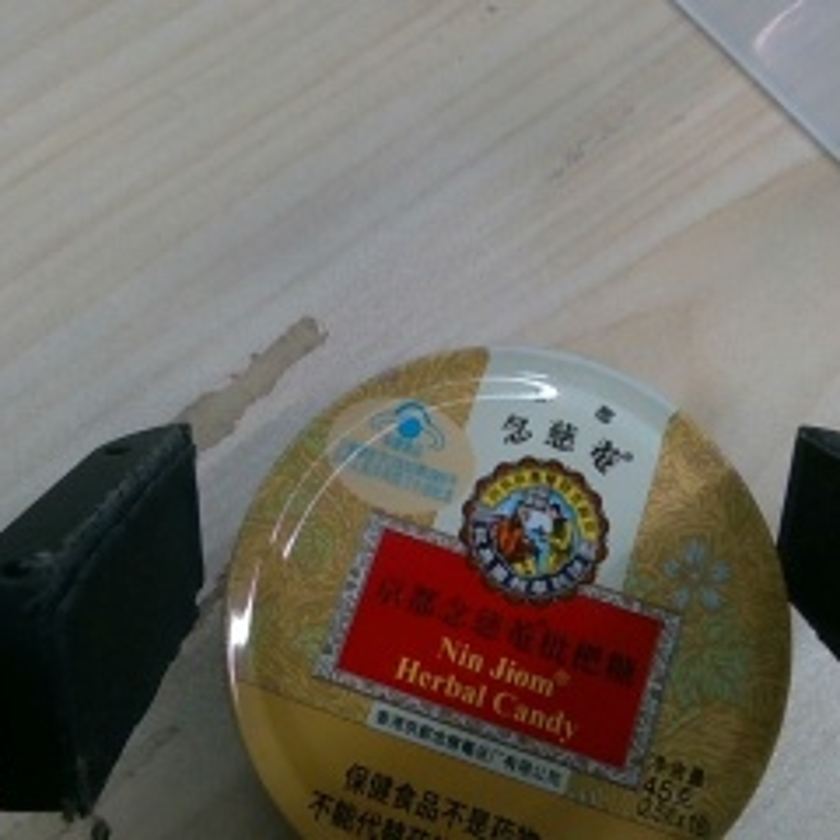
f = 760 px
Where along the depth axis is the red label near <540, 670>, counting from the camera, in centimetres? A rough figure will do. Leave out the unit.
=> 9
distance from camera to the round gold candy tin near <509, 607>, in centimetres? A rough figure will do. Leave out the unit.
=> 9
